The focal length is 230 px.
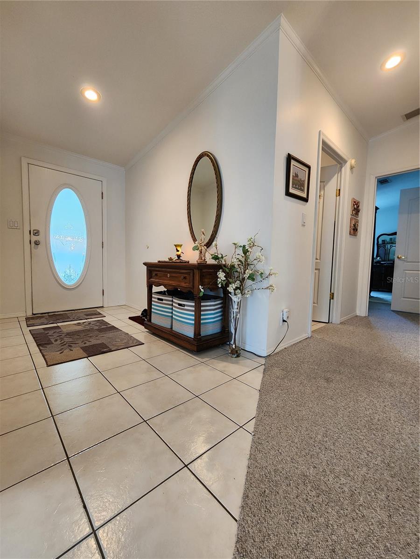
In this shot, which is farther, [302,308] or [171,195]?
[171,195]

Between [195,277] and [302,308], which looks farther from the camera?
[302,308]

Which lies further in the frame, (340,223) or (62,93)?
(340,223)

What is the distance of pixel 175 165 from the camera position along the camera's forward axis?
2871 mm

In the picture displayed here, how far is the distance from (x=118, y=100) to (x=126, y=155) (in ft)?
4.27

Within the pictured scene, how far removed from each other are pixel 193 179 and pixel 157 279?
3.90 ft

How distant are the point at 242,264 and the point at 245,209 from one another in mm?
504

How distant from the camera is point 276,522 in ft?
2.27

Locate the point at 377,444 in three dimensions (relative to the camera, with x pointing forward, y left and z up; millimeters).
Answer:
(1016, -748, -740)

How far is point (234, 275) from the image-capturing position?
1.95m

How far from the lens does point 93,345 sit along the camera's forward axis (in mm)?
2162

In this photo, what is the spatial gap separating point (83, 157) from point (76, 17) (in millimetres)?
2340

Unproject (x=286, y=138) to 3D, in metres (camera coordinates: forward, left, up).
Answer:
(1.89, -0.64, 1.18)

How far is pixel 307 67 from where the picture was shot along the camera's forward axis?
2.05 m

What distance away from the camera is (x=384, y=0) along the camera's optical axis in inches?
62.6

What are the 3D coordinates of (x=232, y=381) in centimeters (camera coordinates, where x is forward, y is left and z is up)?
(152, -15, -69)

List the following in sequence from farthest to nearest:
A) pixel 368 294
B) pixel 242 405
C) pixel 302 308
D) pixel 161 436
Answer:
pixel 368 294 → pixel 302 308 → pixel 242 405 → pixel 161 436

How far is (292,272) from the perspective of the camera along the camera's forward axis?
6.96 ft

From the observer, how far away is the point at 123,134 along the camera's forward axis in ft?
10.2

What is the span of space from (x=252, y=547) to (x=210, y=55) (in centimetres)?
298

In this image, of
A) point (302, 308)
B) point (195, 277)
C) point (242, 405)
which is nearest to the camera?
point (242, 405)

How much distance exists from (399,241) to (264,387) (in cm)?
410

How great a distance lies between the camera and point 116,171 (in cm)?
410
